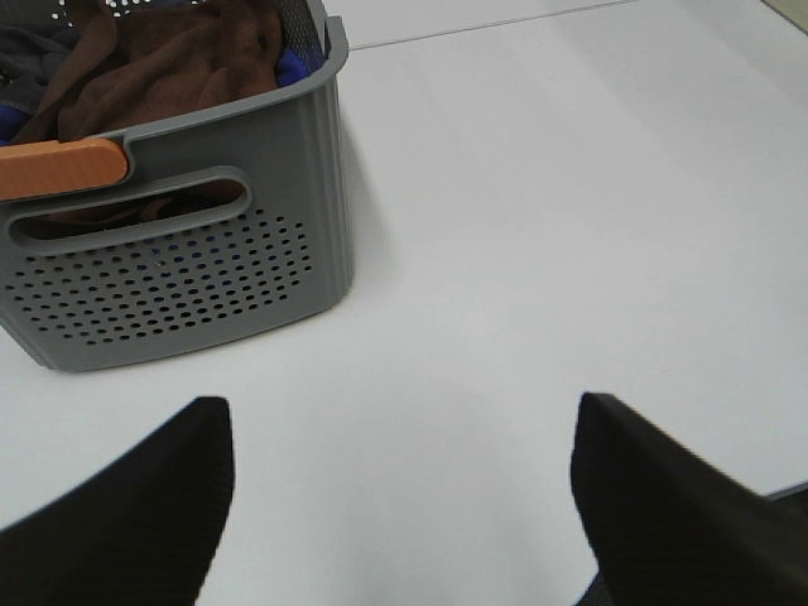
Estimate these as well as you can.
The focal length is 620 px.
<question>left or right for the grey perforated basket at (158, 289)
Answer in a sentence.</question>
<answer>For alignment with the grey perforated basket at (158, 289), the direction of travel is left.</answer>
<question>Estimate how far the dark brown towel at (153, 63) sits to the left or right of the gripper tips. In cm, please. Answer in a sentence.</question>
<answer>To be in line with the dark brown towel at (153, 63), the fingertips should slide 18.3 centimeters to the left.</answer>
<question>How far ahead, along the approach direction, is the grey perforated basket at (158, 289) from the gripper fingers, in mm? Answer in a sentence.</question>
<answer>Moving straight along its axis, the tool tip reaches the level of the grey perforated basket at (158, 289) after 252 millimeters.</answer>
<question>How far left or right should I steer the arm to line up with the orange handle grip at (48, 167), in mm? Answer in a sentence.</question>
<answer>The side-to-side move that centers the gripper on the orange handle grip at (48, 167) is 161 millimeters to the left.</answer>
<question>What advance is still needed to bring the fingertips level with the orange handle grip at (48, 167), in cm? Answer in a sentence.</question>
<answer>Ignoring sideways offset, the orange handle grip at (48, 167) is ahead of the fingertips along the tool axis by 19.1 centimeters.</answer>
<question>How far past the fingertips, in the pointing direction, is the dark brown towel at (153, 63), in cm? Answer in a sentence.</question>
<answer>The along-axis distance from the fingertips to the dark brown towel at (153, 63) works out to 40.6 centimeters.</answer>
